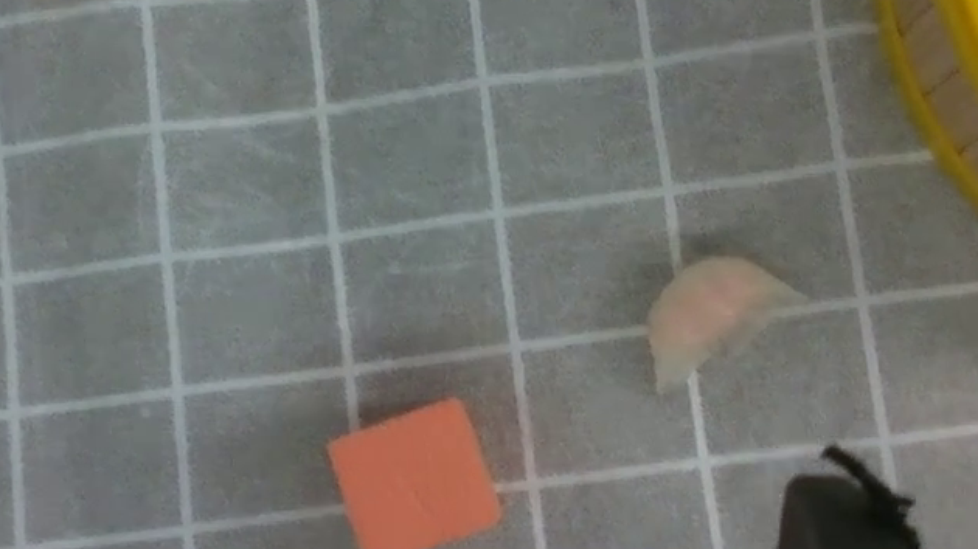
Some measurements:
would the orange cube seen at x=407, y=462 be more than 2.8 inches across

no

